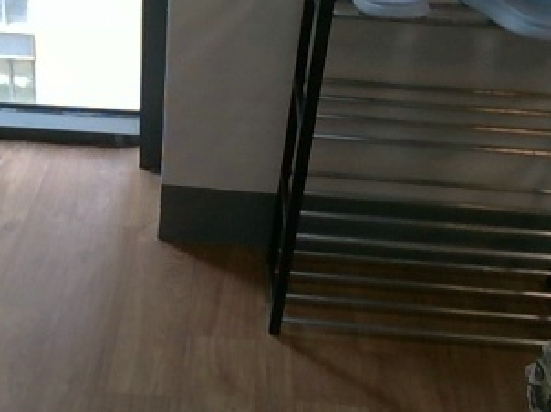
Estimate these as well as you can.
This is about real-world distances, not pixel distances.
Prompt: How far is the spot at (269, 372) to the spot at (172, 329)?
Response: They're about 150 millimetres apart.

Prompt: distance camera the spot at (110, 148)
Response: About 1443 millimetres from the camera.

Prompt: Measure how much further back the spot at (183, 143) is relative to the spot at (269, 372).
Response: 149 millimetres, approximately.

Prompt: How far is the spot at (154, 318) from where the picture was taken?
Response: 1019 millimetres from the camera.

